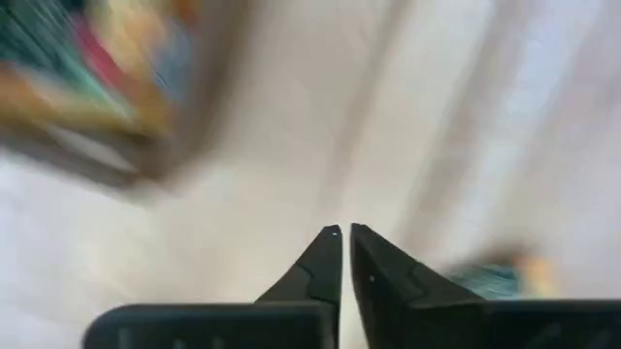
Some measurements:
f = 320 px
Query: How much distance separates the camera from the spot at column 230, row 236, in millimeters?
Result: Approximately 195 mm.
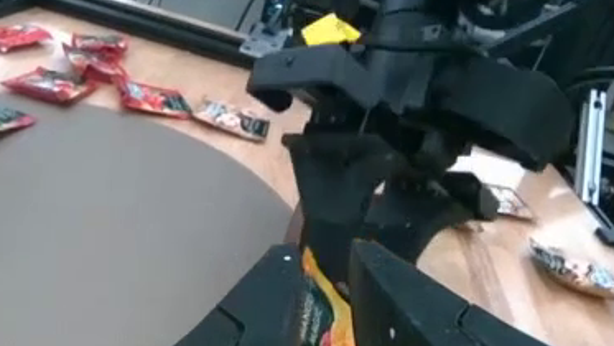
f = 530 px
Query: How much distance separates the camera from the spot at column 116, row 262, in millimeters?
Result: Approximately 314 mm.
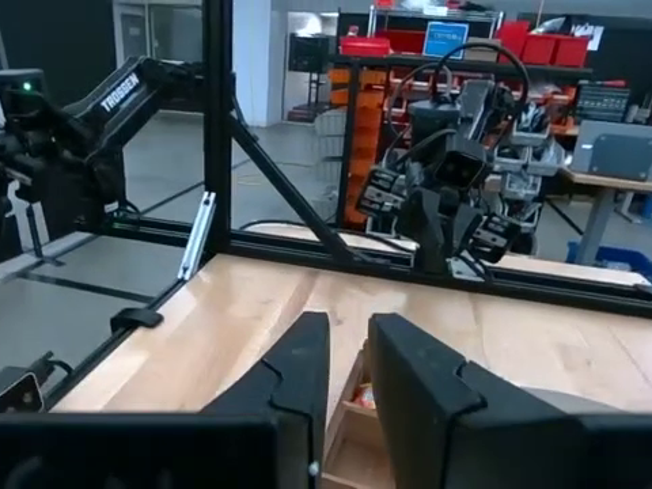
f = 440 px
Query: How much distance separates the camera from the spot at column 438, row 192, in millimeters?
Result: Approximately 496 mm.
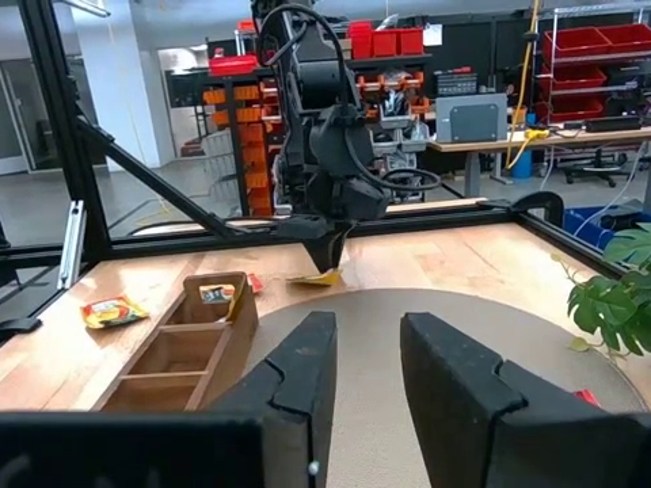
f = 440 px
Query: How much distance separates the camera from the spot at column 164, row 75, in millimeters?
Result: Approximately 4273 mm.
